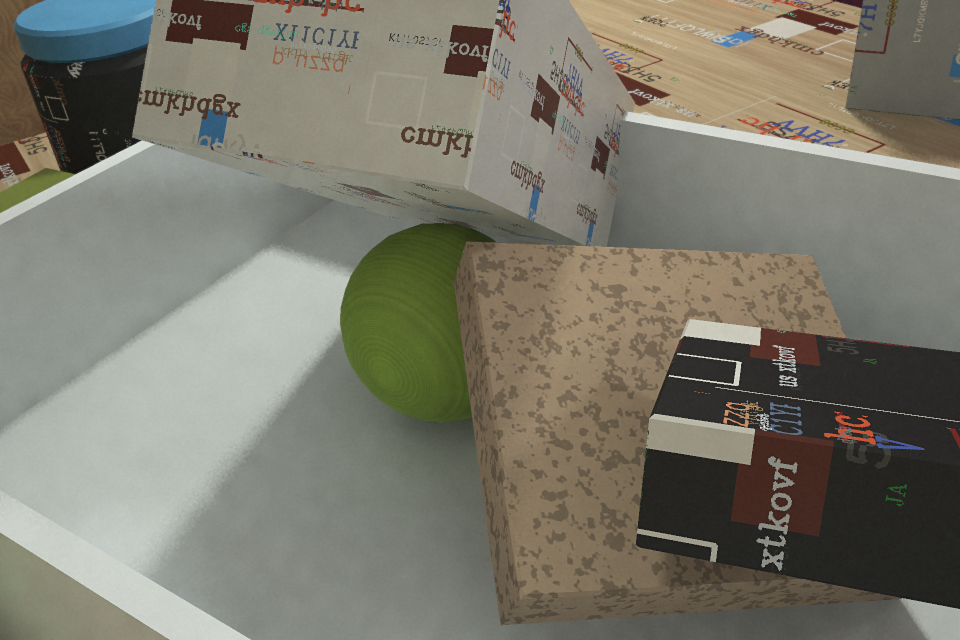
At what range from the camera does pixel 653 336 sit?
10.44 inches

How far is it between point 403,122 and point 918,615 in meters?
0.191

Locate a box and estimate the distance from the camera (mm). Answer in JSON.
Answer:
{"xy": [398, 107], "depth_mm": 222}

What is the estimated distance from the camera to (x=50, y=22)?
426 millimetres

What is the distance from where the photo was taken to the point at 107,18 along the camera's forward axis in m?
0.424

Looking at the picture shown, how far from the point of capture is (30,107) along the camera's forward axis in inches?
28.85

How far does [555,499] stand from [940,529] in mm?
92

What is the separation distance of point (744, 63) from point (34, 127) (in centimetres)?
54.8

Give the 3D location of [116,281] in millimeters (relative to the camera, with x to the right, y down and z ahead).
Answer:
(-147, -16, 374)

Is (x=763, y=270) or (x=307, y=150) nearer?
(x=307, y=150)

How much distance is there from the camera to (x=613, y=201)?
1.226 feet

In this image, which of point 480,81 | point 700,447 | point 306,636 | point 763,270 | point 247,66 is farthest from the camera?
point 763,270

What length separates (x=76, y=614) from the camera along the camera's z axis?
20.8 centimetres

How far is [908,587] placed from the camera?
164 millimetres

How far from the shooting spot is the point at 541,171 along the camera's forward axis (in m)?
0.270

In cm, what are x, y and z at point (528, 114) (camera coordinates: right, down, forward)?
(1.3, -5.5, 24.9)

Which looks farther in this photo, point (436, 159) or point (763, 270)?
point (763, 270)

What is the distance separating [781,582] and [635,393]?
0.060 metres
